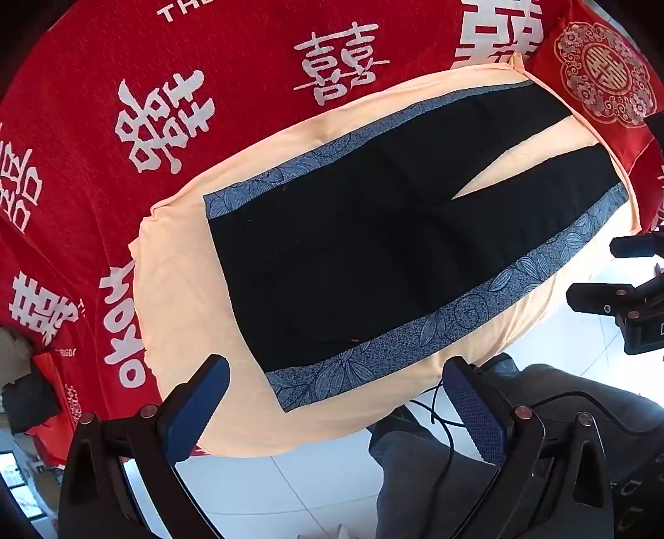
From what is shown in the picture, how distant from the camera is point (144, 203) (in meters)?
0.378

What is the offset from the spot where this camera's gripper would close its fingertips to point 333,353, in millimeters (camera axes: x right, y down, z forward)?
(0, 50, 170)

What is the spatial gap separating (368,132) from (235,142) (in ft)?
0.780

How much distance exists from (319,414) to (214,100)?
51.3cm

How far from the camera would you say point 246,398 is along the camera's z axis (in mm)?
305

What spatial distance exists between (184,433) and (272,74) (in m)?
0.475

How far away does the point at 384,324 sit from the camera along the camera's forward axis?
30.0 cm

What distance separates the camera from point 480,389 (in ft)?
0.258

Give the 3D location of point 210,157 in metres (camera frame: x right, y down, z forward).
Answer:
(-0.226, -0.229, 0.390)

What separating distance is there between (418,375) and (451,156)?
0.329 meters

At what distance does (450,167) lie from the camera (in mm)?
335

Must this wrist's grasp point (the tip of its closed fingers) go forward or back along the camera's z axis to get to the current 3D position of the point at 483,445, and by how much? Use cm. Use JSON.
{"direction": "back", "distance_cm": 6.4}

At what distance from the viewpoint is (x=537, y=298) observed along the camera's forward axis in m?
0.282

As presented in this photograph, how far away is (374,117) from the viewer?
387 millimetres

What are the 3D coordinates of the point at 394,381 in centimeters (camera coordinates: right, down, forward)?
(7.6, 12.5, 29.8)

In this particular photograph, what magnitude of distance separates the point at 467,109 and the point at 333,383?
0.521 meters

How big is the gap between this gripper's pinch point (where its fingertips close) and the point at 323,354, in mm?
178

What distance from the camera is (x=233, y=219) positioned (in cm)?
34.8

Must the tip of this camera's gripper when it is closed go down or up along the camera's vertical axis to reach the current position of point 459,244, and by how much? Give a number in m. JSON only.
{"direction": "up", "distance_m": 0.084}

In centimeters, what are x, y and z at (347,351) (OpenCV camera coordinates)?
(1.6, 8.3, 30.0)

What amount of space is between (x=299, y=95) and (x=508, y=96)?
1.474 ft

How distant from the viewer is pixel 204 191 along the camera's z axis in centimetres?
38.1
